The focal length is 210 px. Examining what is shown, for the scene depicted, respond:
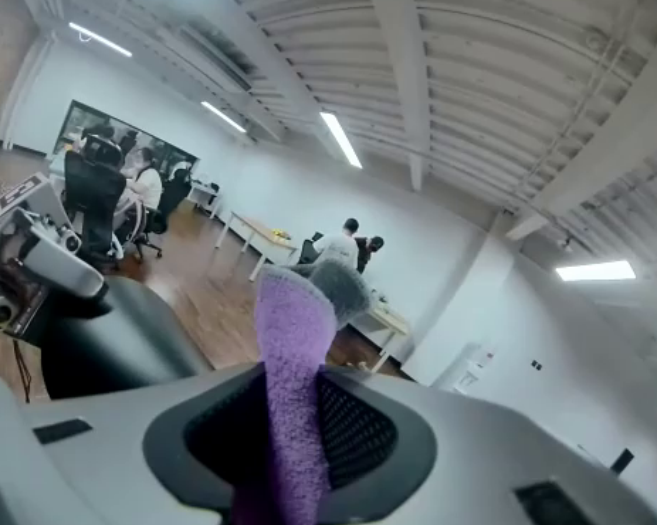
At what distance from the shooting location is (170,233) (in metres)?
2.997

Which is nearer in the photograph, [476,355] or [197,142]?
[476,355]

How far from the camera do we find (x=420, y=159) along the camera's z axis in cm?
256.4

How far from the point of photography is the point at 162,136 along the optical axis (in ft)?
11.697

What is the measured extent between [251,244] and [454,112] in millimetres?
4616

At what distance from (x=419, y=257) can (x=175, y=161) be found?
5.828 metres

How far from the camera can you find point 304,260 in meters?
3.650

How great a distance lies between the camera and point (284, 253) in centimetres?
453.8

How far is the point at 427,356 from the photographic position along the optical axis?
3088 millimetres

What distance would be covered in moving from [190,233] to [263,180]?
86.74 inches

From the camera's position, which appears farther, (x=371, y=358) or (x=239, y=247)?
(x=239, y=247)

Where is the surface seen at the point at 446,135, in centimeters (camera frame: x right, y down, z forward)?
(145.4, -148.2, 221.8)

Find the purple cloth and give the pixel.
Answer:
(293, 366)

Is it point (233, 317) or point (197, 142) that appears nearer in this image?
point (233, 317)

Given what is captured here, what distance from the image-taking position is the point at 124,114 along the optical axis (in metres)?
2.602

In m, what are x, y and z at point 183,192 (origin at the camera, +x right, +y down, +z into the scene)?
(-1.685, -0.839, 2.073)

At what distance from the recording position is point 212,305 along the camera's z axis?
2095 millimetres

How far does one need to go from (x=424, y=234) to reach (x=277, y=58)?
3.336 m
